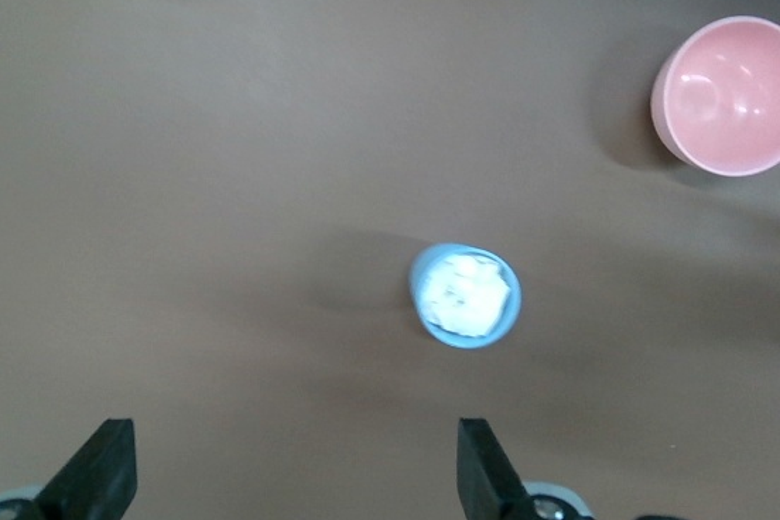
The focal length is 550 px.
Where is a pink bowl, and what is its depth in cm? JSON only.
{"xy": [722, 95], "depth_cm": 50.1}
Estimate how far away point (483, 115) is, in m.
0.512
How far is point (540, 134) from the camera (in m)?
0.515
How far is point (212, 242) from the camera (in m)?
0.516
